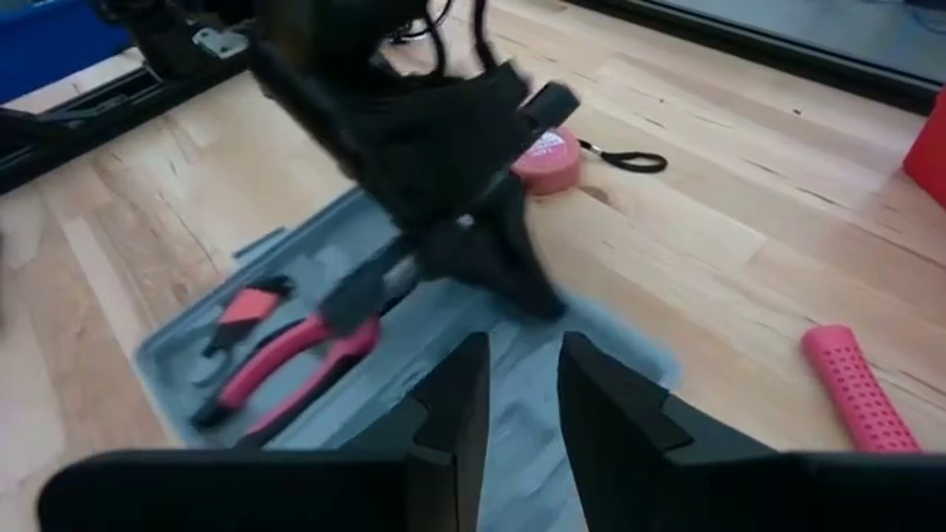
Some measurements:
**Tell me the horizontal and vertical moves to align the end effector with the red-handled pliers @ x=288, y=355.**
119 millimeters to the left / 90 millimeters down

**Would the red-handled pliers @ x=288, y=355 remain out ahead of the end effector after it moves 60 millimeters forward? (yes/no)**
yes

